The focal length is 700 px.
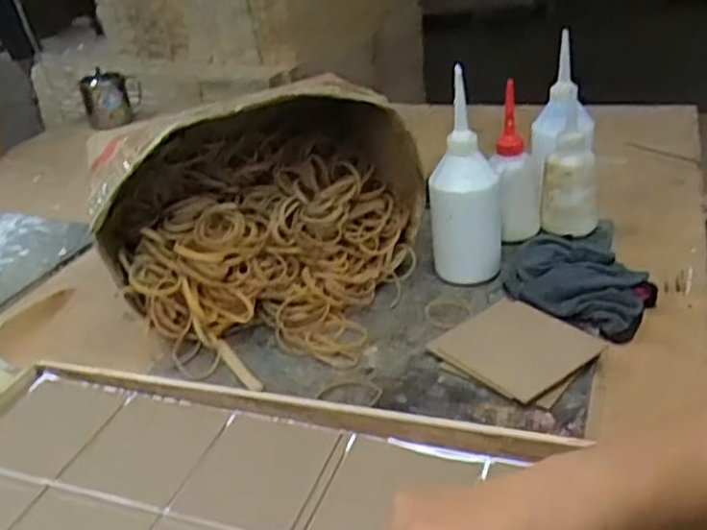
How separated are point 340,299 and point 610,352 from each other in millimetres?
259

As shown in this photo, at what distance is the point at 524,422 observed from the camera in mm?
555

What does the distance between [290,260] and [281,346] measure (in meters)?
0.089

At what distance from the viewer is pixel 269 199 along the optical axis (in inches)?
29.02

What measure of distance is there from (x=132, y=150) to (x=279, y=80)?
1.194 m

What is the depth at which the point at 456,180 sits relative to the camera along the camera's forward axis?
2.217 feet

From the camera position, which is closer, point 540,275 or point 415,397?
point 415,397

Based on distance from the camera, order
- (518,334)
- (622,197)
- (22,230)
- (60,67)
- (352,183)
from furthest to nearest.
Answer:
1. (60,67)
2. (22,230)
3. (622,197)
4. (352,183)
5. (518,334)

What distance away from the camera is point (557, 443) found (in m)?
0.508

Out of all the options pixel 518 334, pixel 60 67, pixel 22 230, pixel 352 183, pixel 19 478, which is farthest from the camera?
pixel 60 67

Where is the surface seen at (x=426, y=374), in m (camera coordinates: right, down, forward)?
(0.064, 0.097, 0.620)

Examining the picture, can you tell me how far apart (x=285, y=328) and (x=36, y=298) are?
342mm

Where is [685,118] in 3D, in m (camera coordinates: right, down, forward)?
(0.501, -0.221, 1.063)

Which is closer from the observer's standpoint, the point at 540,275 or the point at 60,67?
the point at 540,275

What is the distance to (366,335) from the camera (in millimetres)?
686

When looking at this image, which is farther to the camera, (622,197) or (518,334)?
(622,197)

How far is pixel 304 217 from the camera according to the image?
717 millimetres

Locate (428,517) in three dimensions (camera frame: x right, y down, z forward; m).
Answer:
(0.032, 0.105, 0.294)

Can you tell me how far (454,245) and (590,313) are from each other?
0.164 m

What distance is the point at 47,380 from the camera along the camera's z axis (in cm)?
67.8

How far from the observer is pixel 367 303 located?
2.349 feet

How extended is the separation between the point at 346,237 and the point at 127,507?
0.336 metres

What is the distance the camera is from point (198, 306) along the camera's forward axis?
2.221ft
